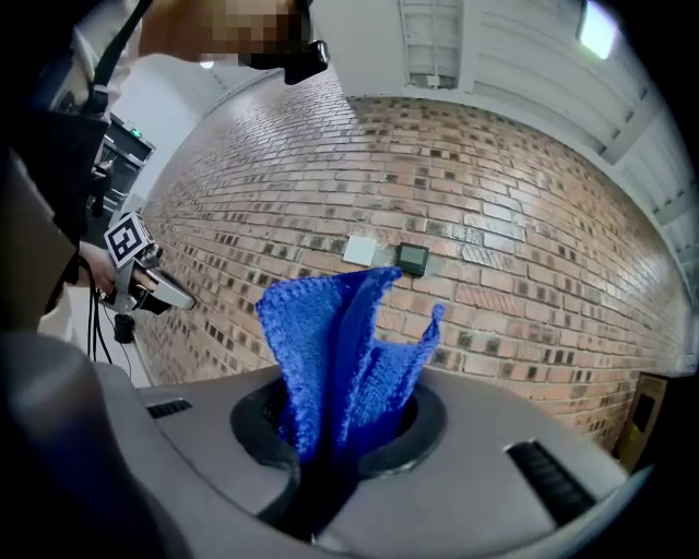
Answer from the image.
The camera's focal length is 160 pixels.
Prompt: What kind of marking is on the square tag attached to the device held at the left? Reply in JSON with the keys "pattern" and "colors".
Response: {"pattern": "blocky square code marker", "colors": ["black", "white"]}

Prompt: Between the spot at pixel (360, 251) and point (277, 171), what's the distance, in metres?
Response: 0.629 metres

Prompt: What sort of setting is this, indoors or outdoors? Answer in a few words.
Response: Indoors, under a white ceiling

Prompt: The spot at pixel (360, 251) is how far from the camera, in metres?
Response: 0.507 metres

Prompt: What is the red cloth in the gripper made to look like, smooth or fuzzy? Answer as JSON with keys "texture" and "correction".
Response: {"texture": "fuzzy", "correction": "The cloth is blue, not red."}

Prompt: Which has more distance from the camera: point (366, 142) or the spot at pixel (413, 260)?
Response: point (366, 142)

